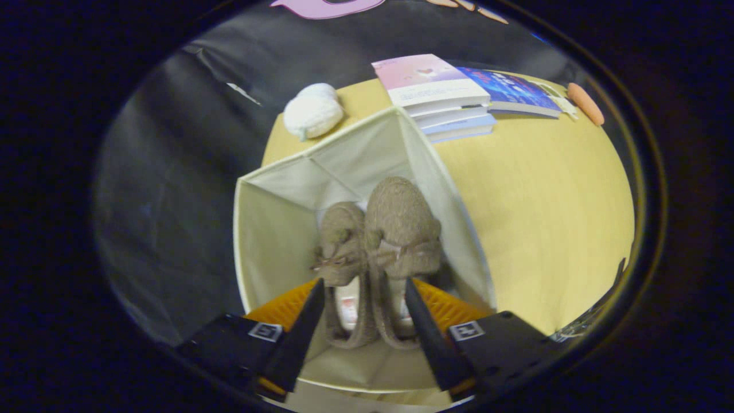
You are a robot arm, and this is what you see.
### Camera-to-point at (452, 313) range? Answer in mm.
~80 mm

### What's the depth of the point at (451, 308) in this frame? Answer in mm.
~85 mm

### How much farther into the scene does the point at (345, 117) lie than the point at (304, 297)? Answer in mm.
~300 mm

### What distance separates the point at (349, 109) from the camera? Answer in mm.
~411 mm

### Would you say the point at (377, 169) or the point at (441, 307) is farther from the camera?
the point at (377, 169)

### how far away is the point at (304, 297) from the point at (349, 109)
Answer in mm.
~481 mm

### Please give distance of the point at (345, 117) from the point at (451, 308). Answer in mm.
~474 mm

